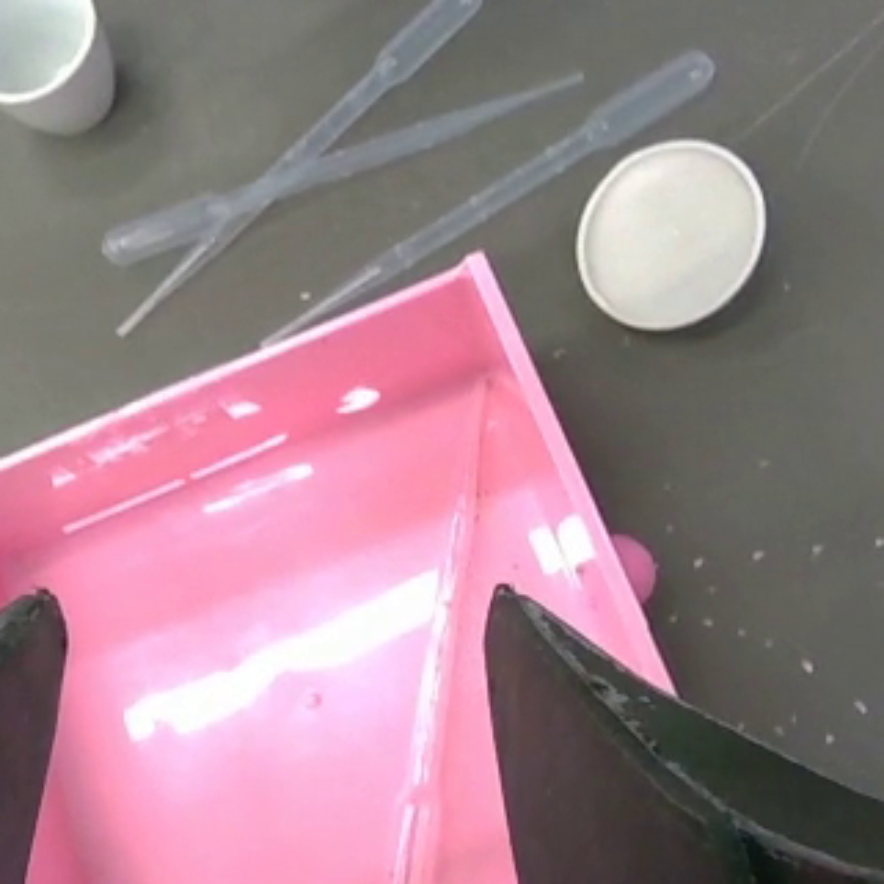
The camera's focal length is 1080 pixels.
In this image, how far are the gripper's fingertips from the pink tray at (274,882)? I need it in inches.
~6.7 in.
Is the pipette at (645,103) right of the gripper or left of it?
Right.
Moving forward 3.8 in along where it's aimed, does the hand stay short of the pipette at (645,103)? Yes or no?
Yes.
